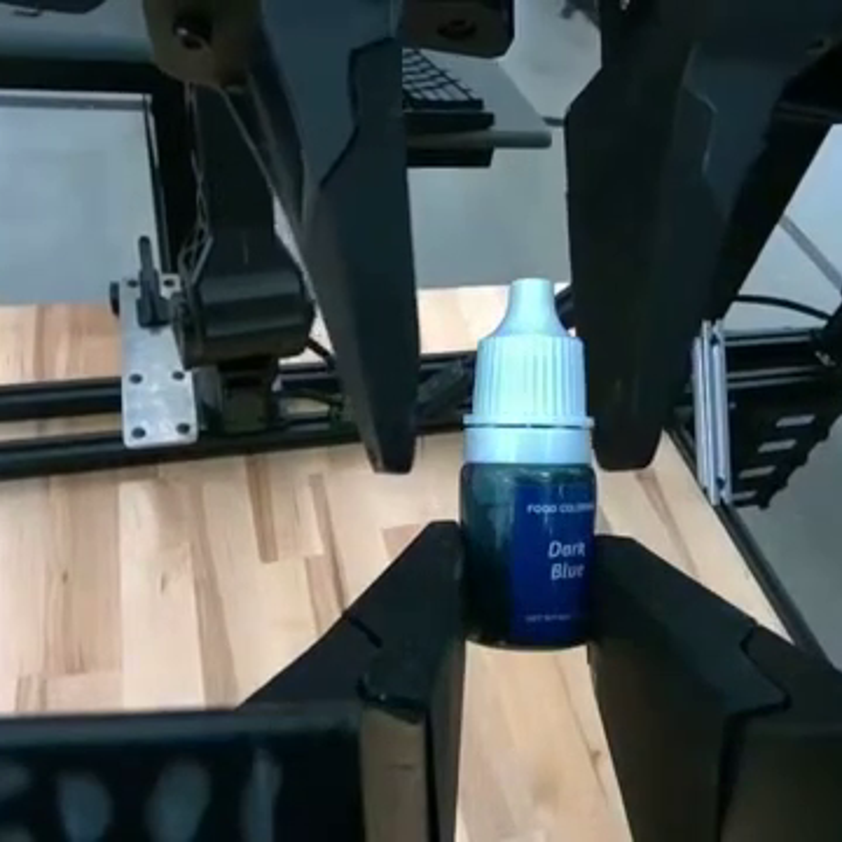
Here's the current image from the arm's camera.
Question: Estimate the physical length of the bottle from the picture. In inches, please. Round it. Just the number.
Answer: 2

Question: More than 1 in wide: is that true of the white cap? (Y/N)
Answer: N

